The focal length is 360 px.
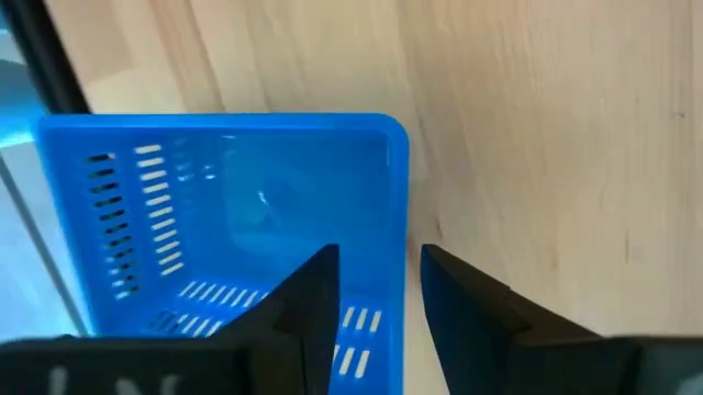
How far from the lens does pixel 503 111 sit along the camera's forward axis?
5.54 inches

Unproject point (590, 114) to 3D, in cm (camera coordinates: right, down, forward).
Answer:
(9.1, -3.1, 13.2)

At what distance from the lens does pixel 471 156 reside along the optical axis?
0.150 metres

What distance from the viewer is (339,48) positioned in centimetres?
15.2

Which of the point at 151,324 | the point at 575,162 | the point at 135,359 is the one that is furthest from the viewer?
the point at 151,324

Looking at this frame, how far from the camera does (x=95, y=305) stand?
158 millimetres

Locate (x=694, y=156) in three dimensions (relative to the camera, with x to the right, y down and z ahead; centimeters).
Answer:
(12.6, -1.4, 12.7)

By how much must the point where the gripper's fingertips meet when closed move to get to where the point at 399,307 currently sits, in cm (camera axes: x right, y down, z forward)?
(0.5, 1.7, 0.3)

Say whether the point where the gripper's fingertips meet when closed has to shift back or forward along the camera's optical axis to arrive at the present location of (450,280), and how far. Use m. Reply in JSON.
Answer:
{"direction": "back", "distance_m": 0.028}

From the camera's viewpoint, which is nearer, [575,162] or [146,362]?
[146,362]

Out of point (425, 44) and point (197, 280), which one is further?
point (197, 280)

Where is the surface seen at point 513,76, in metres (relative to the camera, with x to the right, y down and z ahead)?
(0.063, -0.046, 0.136)

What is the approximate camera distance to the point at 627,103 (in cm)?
12.8

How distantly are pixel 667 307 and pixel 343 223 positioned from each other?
143 mm

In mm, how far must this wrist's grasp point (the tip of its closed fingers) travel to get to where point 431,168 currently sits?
62

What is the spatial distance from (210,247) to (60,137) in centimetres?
8.8

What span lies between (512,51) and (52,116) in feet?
0.591

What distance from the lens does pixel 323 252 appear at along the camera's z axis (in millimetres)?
91

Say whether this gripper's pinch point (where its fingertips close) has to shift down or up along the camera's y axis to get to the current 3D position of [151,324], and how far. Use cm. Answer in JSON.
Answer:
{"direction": "down", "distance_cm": 4.6}

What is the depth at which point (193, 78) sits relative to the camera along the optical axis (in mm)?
178

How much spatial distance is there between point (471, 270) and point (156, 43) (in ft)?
0.610

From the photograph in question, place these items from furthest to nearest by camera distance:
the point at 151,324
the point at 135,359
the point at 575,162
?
the point at 151,324 > the point at 575,162 > the point at 135,359

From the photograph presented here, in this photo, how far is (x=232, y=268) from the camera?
0.201m

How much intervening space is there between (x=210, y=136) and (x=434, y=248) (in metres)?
0.131

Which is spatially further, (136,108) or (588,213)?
(136,108)

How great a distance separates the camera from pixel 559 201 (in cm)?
14.5

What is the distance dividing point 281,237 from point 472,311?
0.427ft
